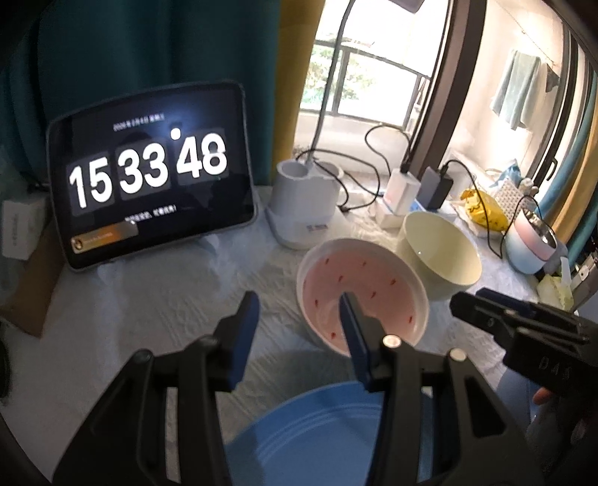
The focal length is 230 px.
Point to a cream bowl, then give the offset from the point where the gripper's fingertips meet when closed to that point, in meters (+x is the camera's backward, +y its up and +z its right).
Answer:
[437, 253], offset (-0.143, 0.018, 0.193)

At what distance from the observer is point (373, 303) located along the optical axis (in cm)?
22.2

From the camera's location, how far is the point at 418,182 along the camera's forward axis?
284 mm

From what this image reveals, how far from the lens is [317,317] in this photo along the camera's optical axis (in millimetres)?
207

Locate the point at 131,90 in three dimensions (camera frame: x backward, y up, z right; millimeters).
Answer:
(-169, 175, -194)

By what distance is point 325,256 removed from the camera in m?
0.208

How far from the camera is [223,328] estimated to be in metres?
0.087

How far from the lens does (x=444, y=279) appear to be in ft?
0.611

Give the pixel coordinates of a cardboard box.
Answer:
[34, 276]

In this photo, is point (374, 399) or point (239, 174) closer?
point (374, 399)

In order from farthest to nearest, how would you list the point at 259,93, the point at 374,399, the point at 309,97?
the point at 309,97, the point at 259,93, the point at 374,399

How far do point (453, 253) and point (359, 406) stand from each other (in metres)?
0.230

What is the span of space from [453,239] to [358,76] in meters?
1.812

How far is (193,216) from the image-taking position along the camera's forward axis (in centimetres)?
23.2

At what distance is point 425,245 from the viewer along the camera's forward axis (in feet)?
0.899

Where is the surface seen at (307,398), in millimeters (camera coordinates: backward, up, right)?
(-120, -99, 6)

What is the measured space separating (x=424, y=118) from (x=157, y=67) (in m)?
0.515

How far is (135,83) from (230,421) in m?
0.352
